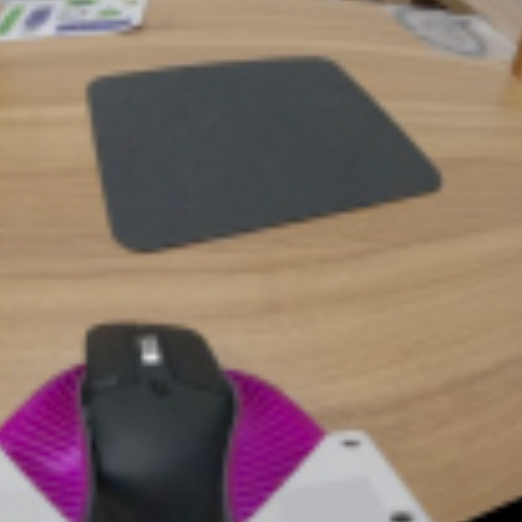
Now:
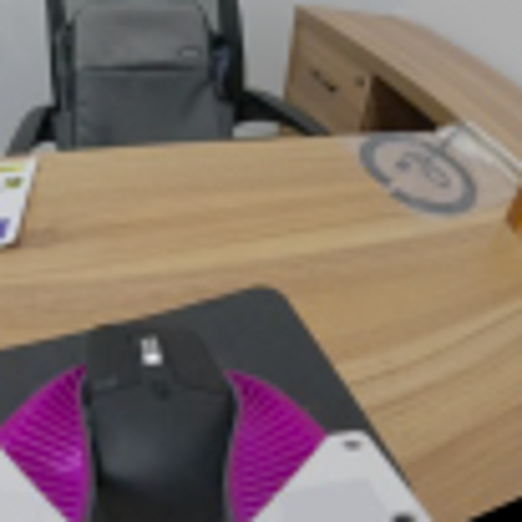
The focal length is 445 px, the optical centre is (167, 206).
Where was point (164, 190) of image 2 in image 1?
[246, 11]
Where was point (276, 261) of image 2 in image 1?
[329, 49]
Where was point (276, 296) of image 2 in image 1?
[330, 62]
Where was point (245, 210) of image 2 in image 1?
[307, 25]
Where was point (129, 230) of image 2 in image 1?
[223, 26]
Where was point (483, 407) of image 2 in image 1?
[490, 151]
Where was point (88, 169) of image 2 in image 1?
[188, 0]
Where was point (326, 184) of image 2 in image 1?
[367, 23]
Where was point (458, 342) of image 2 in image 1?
[467, 112]
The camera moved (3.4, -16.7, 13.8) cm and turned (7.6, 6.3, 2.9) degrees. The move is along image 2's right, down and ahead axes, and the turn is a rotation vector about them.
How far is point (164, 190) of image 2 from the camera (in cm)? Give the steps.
In image 1: (246, 11)
Lens distortion: too large to triangulate
Estimated depth ≈ 43.3 cm
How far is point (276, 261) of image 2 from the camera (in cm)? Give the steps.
In image 1: (329, 49)
Lens distortion: too large to triangulate
Estimated depth ≈ 35.9 cm
